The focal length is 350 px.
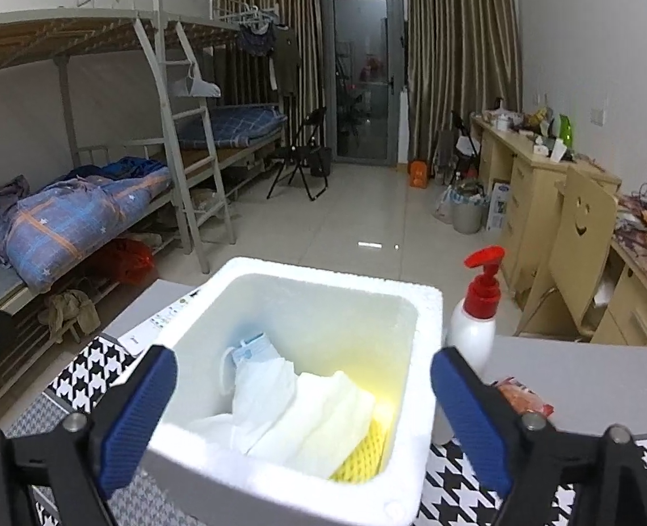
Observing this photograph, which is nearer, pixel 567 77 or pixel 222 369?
pixel 222 369

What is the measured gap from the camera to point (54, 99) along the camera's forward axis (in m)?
1.622

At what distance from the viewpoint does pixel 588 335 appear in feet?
2.624

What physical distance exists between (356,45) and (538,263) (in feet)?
9.250

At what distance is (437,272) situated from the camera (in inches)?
74.33

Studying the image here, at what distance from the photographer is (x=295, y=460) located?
19.5 centimetres

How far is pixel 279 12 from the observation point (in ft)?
9.342

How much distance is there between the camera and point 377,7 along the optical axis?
2823mm

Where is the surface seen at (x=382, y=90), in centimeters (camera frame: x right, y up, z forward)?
(63.5, 177.3, 326.4)

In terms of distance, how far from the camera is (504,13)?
2367 millimetres

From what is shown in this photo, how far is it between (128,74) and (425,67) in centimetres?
268.3

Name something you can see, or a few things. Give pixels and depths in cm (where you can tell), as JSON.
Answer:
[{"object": "white foam box", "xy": [210, 480], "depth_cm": 12.7}, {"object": "orange packet", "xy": [520, 397], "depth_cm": 30.0}, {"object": "face mask", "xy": [256, 346], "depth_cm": 26.8}, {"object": "yellow foam net", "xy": [360, 456]}]

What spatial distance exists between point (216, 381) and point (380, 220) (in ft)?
7.616

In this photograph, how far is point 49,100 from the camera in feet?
5.198

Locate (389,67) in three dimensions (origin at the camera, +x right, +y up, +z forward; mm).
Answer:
(701, 1978, 3120)

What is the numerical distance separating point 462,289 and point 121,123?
8.891ft

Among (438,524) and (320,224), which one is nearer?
(438,524)

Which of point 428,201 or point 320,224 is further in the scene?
point 428,201
